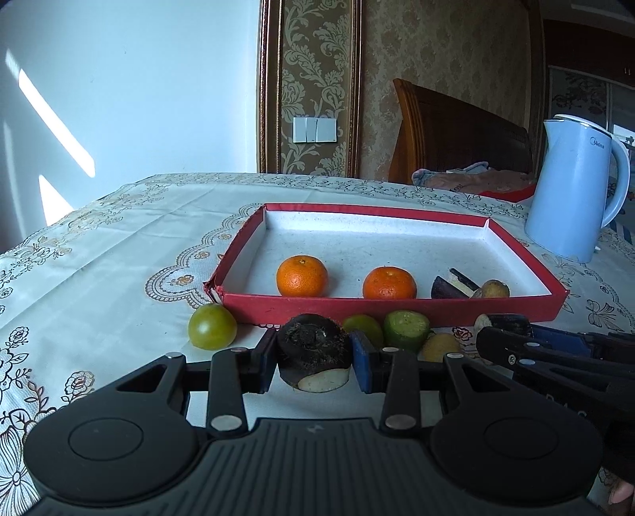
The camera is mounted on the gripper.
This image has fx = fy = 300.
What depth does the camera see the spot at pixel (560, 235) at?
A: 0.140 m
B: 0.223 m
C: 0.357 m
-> C
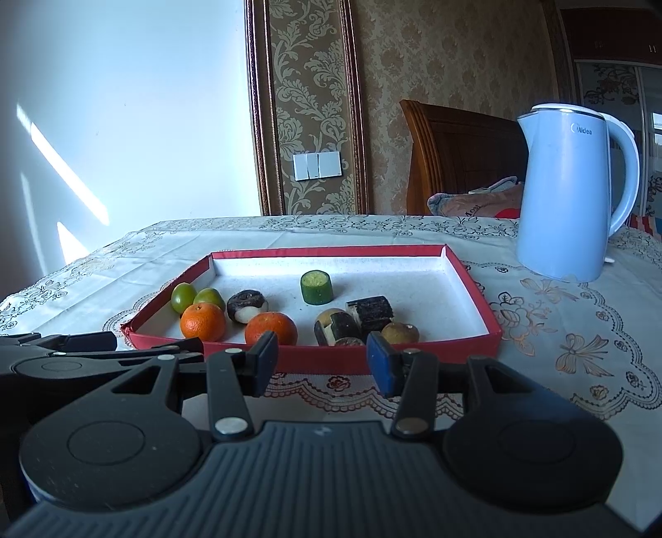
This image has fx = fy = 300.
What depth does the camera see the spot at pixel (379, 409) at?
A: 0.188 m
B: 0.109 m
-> A
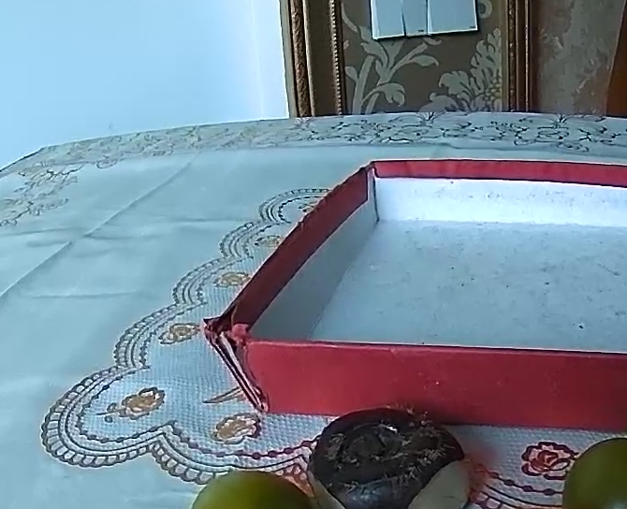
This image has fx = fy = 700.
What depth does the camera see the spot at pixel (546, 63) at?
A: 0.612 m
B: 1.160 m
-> B
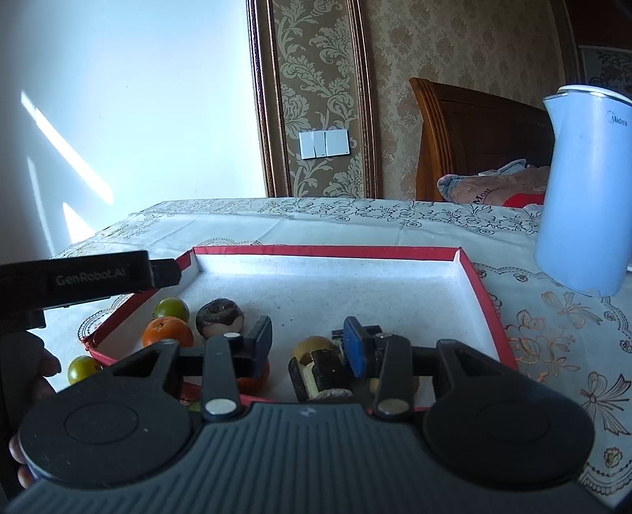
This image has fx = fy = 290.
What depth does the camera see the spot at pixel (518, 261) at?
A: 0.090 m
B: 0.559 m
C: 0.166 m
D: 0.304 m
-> D
